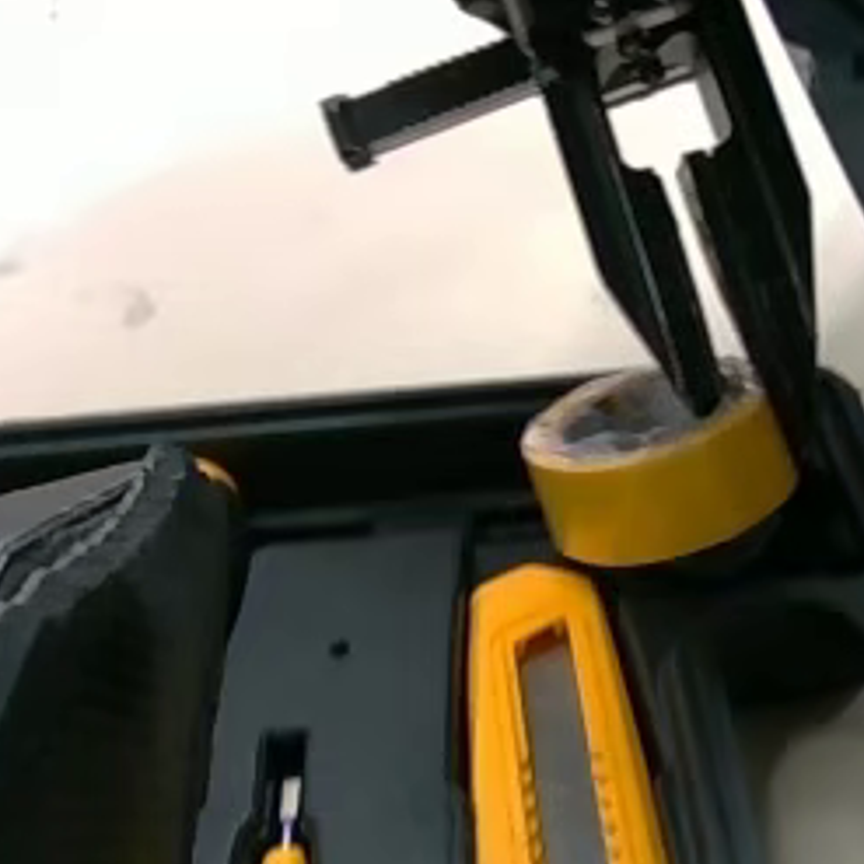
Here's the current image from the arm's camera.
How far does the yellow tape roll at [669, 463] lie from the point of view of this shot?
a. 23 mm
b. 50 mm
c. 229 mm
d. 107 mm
c. 229 mm
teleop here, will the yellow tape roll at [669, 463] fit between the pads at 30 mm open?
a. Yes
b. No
b. No
